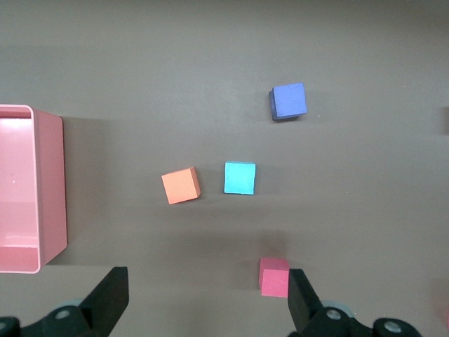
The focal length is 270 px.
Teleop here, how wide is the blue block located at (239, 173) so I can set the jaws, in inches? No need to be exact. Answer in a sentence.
To fit around the blue block located at (239, 173), the fingers should spread 2 inches.

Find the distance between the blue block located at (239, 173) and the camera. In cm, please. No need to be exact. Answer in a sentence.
The z-distance from the camera to the blue block located at (239, 173) is 54 centimetres.

